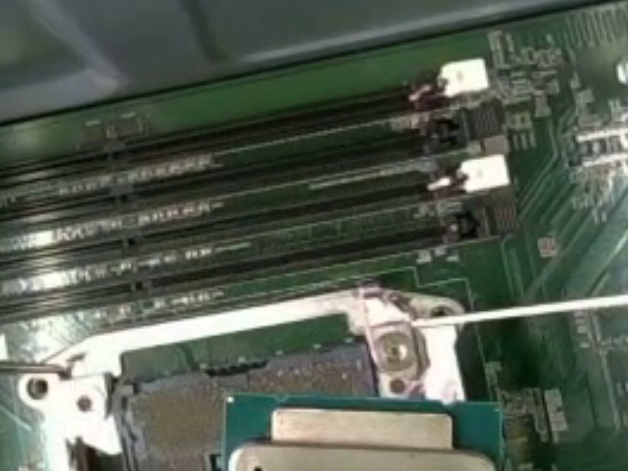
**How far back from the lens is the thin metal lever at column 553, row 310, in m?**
0.216 m

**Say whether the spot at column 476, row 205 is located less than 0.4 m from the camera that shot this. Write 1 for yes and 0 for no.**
1

